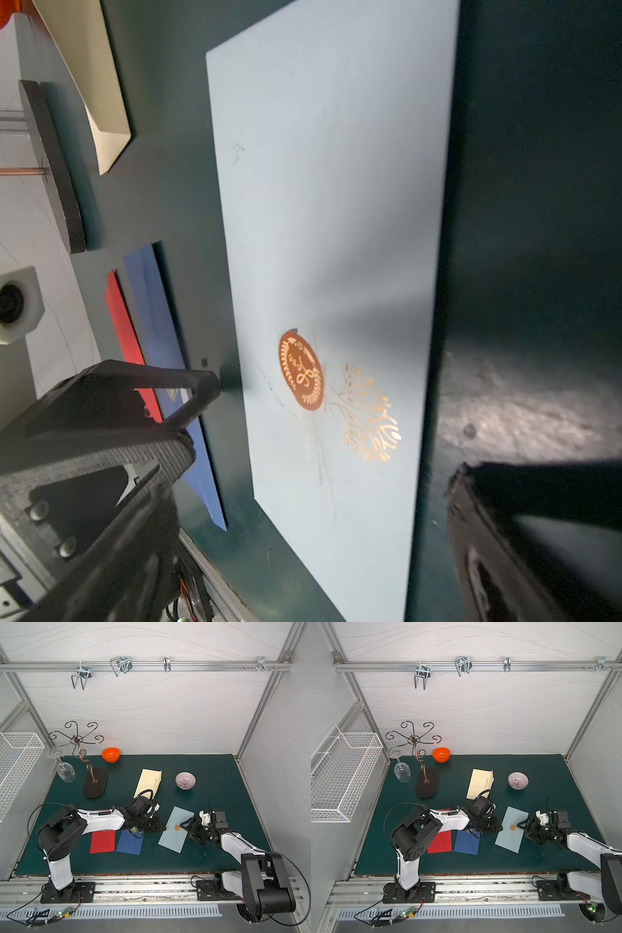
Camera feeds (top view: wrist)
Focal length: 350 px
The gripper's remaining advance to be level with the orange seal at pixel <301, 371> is 0.054 m.
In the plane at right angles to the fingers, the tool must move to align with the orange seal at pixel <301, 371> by 0.003 m to the left and 0.002 m up.
